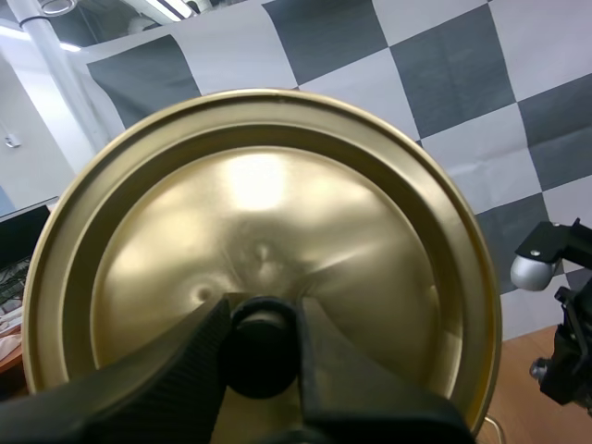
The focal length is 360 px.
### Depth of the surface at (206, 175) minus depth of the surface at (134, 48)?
approximately -43.5 centimetres

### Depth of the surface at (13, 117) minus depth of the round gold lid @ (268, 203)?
approximately 365.7 centimetres

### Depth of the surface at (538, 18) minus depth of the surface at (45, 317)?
approximately 39.0 centimetres

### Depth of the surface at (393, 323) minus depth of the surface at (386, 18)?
approximately -41.6 centimetres

